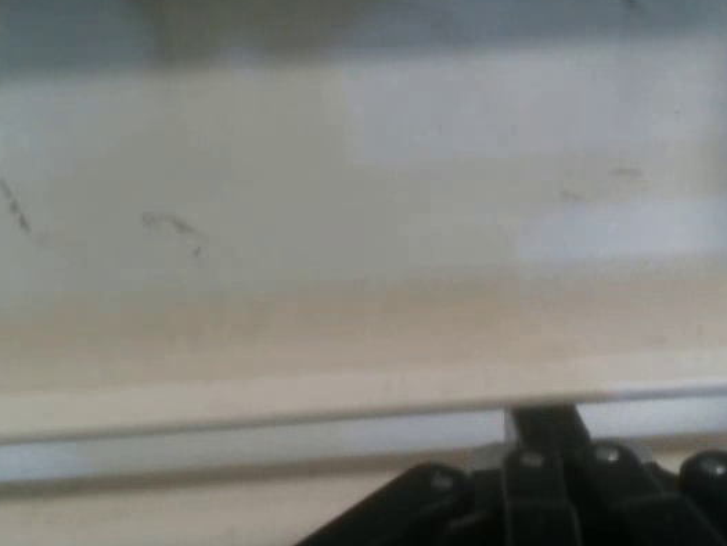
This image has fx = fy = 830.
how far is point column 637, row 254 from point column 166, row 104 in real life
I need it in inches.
Around 7.9 in.
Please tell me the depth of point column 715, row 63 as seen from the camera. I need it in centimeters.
About 35.2 cm from the camera.
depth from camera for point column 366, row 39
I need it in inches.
It's about 14.1 in away.
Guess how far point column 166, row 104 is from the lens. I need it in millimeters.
Approximately 350 mm.
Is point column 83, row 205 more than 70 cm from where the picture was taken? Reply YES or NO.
NO.
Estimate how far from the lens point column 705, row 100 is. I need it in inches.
Maybe 13.7 in.
